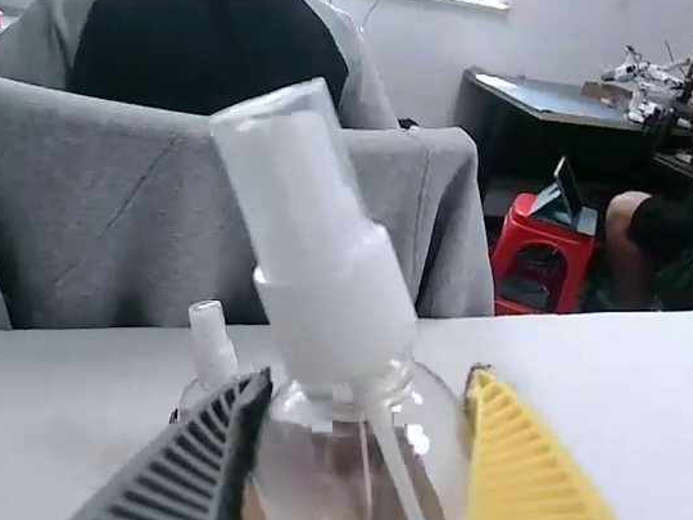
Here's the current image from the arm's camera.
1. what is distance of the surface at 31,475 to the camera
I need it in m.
0.367 metres
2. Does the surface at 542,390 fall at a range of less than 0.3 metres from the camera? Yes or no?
no
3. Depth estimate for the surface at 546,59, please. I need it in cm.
228.1 centimetres
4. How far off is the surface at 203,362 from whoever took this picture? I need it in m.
0.315 metres
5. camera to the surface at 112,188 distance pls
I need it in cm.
45.0 centimetres
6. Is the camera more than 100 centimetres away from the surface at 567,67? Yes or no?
yes
